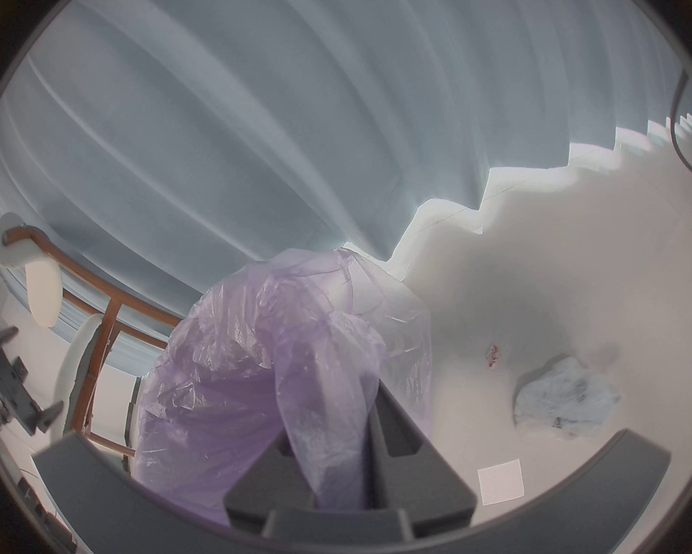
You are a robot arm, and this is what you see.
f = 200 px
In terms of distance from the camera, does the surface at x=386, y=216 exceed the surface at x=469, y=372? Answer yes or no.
yes

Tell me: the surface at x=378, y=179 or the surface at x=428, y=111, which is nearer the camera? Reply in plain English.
That would be the surface at x=428, y=111.

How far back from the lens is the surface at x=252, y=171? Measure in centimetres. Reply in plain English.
I'd say 30.8 cm.

